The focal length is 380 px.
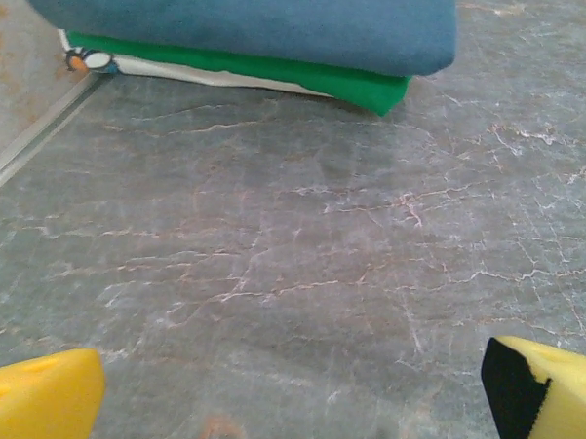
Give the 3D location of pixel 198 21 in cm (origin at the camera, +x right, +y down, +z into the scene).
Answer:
(-4.9, -10.2, 19.5)

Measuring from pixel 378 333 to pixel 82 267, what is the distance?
14.3 cm

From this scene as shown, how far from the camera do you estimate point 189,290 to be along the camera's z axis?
0.583ft

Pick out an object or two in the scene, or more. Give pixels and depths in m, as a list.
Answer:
- white t-shirt (175, 69): 0.262 m
- slate-blue t-shirt (253, 16): 0.186 m
- bright green t-shirt (301, 75): 0.229 m

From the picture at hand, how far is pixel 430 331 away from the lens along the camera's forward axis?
0.546ft

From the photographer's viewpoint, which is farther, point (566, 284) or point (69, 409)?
point (566, 284)

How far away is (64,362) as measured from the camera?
3.18 inches

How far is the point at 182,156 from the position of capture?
22.9 cm

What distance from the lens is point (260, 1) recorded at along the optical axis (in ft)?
0.603

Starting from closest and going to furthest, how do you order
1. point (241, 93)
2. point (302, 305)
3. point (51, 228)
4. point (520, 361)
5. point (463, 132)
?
1. point (520, 361)
2. point (302, 305)
3. point (51, 228)
4. point (463, 132)
5. point (241, 93)

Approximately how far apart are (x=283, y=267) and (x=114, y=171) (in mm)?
118

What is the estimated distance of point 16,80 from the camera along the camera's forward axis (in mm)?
291

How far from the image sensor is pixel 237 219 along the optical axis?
0.201 metres

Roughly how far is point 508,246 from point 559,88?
0.154 m

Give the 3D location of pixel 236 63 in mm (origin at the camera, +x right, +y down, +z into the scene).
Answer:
(-35, -95, 232)

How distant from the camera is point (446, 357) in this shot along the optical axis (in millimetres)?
160

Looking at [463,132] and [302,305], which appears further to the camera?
[463,132]

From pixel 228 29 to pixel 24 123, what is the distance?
0.697ft
